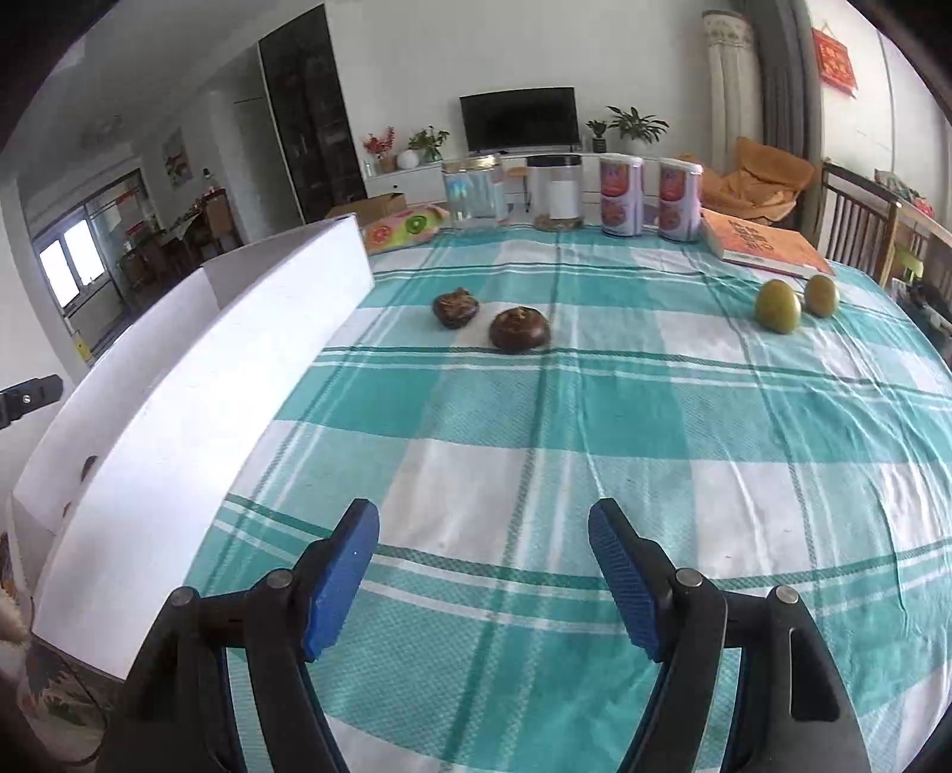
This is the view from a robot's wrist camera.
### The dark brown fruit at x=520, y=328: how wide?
4.7 centimetres

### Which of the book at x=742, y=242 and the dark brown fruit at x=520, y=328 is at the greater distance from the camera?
the book

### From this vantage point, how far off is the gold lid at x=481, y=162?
43.7 centimetres

